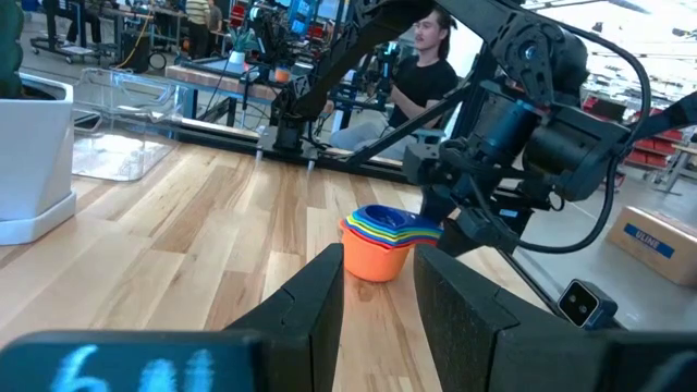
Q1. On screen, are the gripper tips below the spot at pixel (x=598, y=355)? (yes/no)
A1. No

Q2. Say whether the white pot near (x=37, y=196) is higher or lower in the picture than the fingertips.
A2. Higher

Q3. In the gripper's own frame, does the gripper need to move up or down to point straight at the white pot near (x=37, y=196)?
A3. Down

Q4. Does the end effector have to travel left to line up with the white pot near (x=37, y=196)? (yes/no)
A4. Yes

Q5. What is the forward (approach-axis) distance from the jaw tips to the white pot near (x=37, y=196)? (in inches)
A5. 8.5 inches

